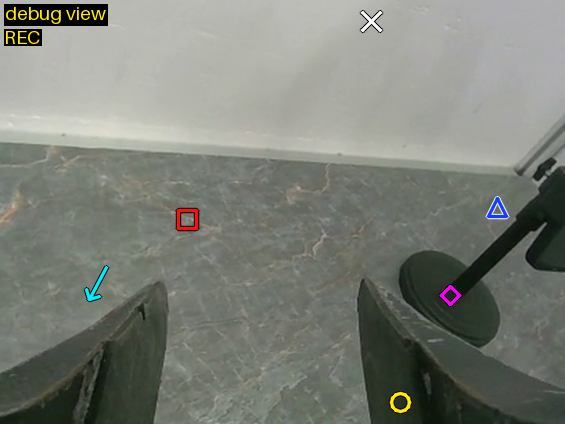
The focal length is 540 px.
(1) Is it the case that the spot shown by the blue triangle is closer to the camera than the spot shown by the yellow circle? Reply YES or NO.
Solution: NO
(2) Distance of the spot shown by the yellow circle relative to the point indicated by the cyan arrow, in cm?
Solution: approx. 31.7 cm
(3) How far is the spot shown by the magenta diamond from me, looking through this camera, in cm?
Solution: approx. 53.5 cm
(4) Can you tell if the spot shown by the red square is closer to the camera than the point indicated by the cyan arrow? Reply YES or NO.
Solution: NO
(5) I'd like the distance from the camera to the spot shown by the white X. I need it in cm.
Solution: approx. 55.5 cm
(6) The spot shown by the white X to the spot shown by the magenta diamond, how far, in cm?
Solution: approx. 28.6 cm
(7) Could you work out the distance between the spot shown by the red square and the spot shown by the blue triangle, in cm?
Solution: approx. 47.3 cm
